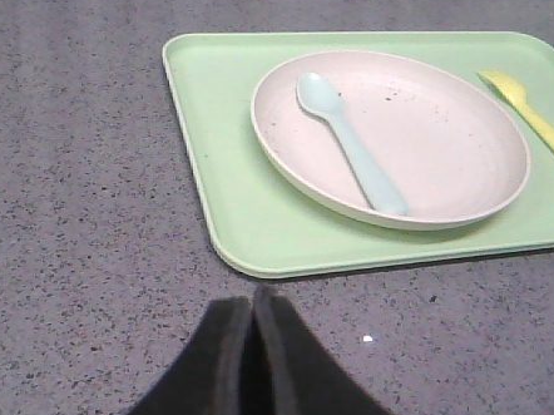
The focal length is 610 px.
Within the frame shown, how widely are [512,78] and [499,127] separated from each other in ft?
0.370

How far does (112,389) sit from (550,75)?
49.0 centimetres

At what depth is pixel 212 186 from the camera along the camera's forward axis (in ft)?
1.332

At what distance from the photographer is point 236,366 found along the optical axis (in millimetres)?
92

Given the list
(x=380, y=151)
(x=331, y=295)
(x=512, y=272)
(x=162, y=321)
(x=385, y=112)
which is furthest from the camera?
(x=385, y=112)

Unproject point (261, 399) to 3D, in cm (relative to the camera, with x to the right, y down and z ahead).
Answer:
(-0.2, 3.0, 9.7)

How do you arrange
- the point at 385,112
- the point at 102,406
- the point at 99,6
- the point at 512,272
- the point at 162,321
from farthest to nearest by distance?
1. the point at 99,6
2. the point at 385,112
3. the point at 512,272
4. the point at 162,321
5. the point at 102,406

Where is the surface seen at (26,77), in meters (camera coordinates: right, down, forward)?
(-0.192, -0.100, 0.464)

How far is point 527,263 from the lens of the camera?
0.404 metres

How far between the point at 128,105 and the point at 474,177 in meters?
0.259

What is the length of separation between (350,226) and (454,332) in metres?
0.090

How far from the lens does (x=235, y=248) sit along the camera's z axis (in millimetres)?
370

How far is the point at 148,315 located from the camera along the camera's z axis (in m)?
0.329

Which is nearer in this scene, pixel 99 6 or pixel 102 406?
pixel 102 406

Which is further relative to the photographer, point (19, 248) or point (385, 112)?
point (385, 112)

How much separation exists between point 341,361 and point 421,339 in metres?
0.051

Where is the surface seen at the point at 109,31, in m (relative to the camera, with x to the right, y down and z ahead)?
(-0.146, -0.154, 0.530)

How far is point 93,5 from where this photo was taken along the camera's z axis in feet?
1.832

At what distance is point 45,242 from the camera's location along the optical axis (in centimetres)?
35.2

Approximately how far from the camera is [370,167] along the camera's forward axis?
16.81 inches

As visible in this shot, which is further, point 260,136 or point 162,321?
point 260,136

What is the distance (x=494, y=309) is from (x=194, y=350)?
1.019 feet

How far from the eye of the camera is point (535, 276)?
1.302 feet
